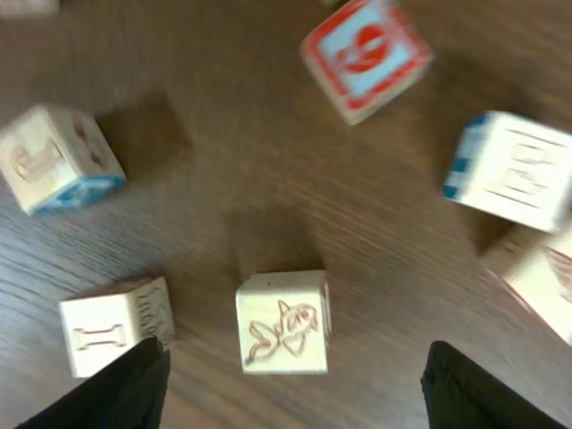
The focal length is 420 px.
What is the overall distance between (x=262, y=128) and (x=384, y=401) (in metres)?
0.124

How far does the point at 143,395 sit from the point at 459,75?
0.500 ft

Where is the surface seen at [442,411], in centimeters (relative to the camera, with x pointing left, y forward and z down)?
(-3.1, 8.4, 3.9)

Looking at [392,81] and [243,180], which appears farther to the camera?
[243,180]

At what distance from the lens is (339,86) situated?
143 millimetres

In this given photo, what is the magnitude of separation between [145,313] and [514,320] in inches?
5.69

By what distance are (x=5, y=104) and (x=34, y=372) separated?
0.413 feet

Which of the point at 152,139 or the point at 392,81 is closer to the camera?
the point at 392,81

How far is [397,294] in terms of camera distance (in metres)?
0.171

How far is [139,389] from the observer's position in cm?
8.1

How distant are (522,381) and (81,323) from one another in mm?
174

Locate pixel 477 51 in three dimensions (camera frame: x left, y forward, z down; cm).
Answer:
(-7.4, 15.9, -6.3)

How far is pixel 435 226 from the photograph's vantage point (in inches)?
6.57

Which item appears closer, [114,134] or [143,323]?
[143,323]

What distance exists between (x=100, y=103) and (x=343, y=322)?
142 millimetres

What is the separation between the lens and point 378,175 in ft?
0.555

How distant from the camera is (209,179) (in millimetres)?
180

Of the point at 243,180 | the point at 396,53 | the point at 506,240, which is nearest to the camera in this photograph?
the point at 396,53

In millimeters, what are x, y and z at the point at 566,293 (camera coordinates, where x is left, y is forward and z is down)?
(-90, 133, 25)

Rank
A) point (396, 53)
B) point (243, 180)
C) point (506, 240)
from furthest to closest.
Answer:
point (243, 180)
point (506, 240)
point (396, 53)

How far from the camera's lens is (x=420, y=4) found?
0.161m

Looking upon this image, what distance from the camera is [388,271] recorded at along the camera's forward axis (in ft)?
0.561

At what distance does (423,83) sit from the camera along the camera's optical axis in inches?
6.43
